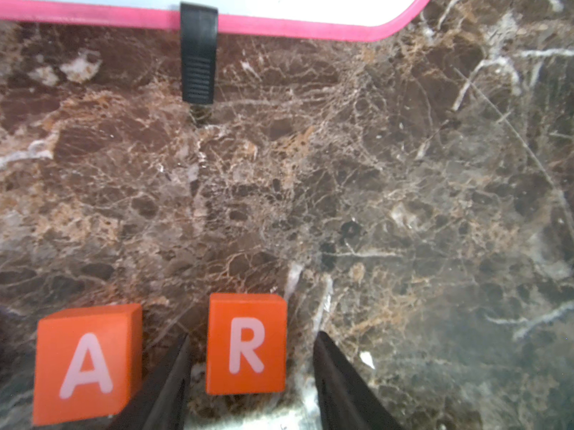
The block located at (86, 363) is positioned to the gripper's left.
